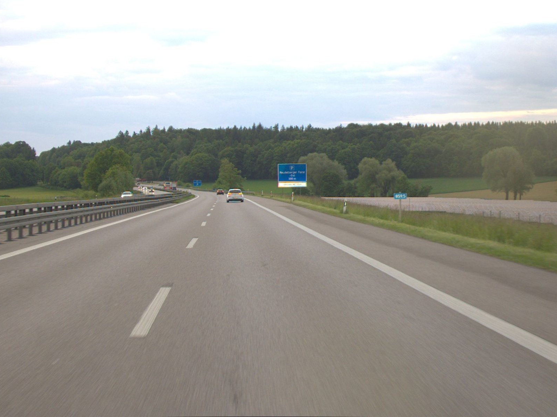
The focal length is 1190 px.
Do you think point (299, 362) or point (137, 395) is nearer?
point (137, 395)

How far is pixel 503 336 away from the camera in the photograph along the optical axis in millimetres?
12797

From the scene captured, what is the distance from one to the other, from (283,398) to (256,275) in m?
12.7

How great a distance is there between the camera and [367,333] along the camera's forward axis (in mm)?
12884

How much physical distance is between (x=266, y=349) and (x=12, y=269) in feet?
39.9

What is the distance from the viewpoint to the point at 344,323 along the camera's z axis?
1393 centimetres

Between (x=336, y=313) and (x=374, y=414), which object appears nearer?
(x=374, y=414)

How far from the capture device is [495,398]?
888cm

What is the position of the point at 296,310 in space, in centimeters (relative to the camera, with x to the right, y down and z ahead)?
(22, 130, 1530)

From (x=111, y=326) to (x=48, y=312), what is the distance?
1.82 metres

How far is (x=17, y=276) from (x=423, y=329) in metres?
9.79

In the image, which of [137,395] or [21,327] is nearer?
[137,395]

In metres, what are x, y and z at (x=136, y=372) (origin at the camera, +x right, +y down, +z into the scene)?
(-1.20, 1.38, 10.06)

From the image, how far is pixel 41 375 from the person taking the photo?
9854mm

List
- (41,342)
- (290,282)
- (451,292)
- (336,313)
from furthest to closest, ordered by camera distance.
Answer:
1. (290,282)
2. (451,292)
3. (336,313)
4. (41,342)

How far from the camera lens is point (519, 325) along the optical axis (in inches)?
540

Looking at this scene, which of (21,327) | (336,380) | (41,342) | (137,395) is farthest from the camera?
(21,327)

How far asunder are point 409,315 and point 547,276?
288 inches

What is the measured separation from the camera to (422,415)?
26.9 feet

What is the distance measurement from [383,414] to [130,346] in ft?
14.0

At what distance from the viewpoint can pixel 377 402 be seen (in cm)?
879

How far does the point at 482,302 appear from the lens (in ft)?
54.5

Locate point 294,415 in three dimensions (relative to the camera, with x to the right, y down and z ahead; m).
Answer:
(0.11, 1.43, 8.28)
